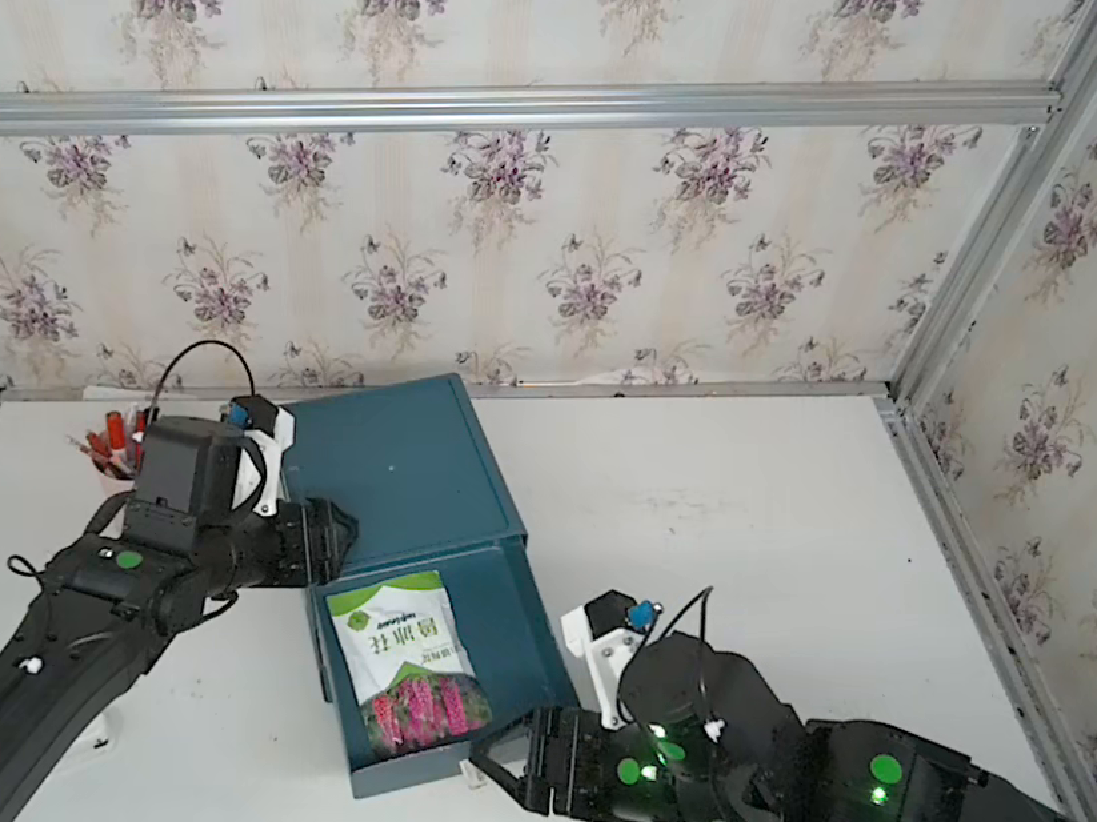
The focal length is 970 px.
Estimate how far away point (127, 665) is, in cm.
55.6
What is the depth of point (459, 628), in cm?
83.3
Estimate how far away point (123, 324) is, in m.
1.18
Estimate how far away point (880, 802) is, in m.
0.48
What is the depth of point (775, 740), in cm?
51.2
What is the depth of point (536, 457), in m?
1.21
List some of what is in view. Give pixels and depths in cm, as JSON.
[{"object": "teal drawer cabinet", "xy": [417, 470], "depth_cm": 86.1}]
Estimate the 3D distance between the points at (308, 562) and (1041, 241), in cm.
86.9
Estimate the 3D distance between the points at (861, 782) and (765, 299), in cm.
81.3
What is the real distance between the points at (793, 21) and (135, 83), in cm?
64.2
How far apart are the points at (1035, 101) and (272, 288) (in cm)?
81.8
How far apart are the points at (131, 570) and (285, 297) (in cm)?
63.8
